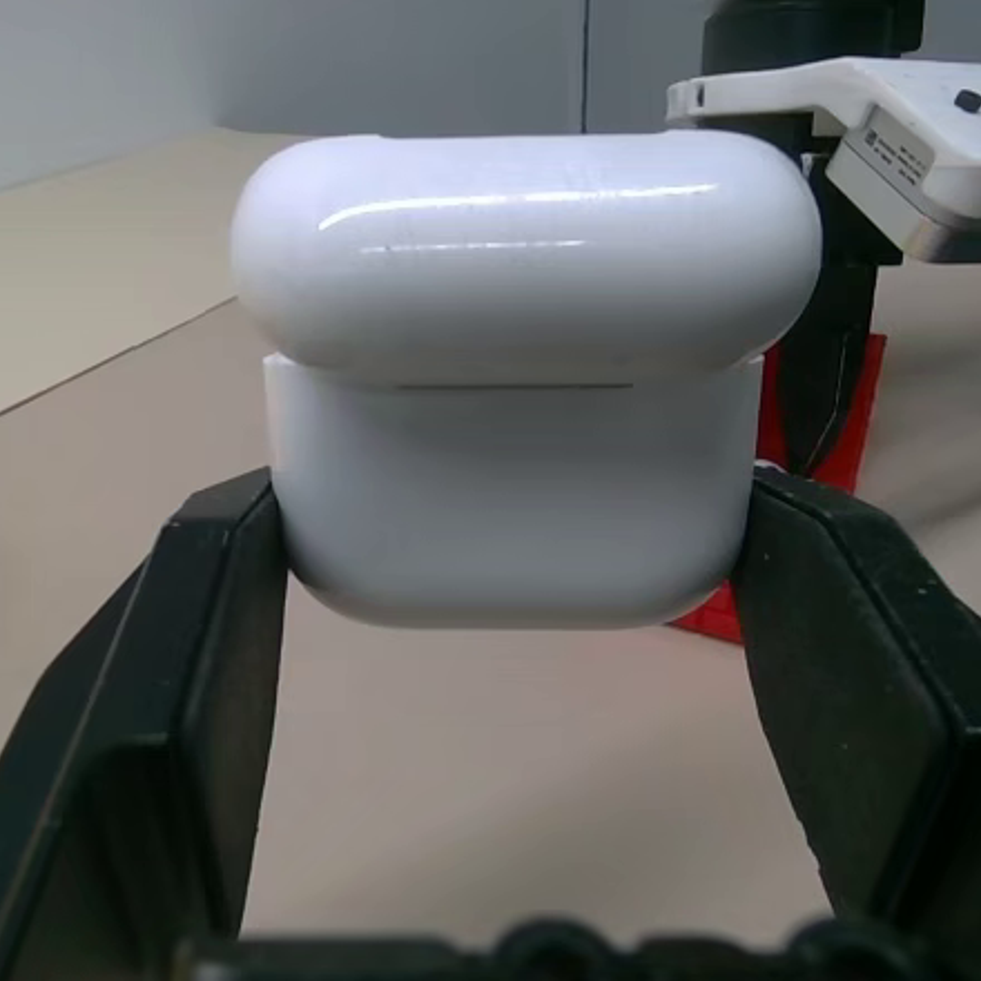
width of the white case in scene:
4.7 cm
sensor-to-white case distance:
7.6 cm
